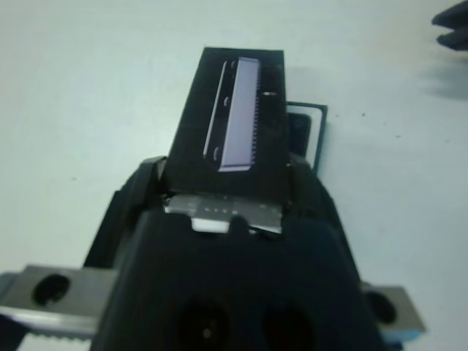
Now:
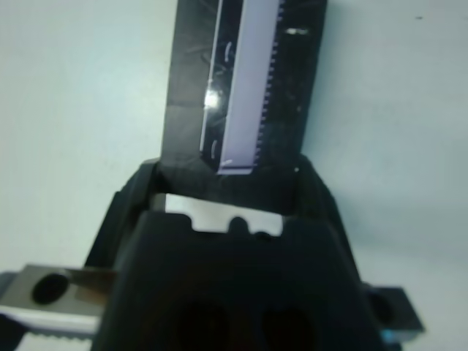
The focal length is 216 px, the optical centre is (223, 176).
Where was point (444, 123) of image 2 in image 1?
[421, 199]
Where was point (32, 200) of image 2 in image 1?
hidden
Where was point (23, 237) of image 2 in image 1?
hidden
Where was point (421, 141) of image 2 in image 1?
[406, 210]
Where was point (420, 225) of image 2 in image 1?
[411, 271]
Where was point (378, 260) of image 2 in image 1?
hidden
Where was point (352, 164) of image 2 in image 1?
[358, 220]
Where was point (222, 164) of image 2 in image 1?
moved
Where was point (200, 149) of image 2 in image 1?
moved
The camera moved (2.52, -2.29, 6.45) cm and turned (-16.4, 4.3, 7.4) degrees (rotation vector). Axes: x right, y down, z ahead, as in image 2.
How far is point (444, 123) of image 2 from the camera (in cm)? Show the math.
Match in image 1: (421, 199)
Lens distortion: too large to triangulate
Depth by eye ≈ 11.3 cm
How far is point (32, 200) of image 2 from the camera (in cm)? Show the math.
Match in image 1: hidden, so can't triangulate
Depth by eye ≈ 16.1 cm
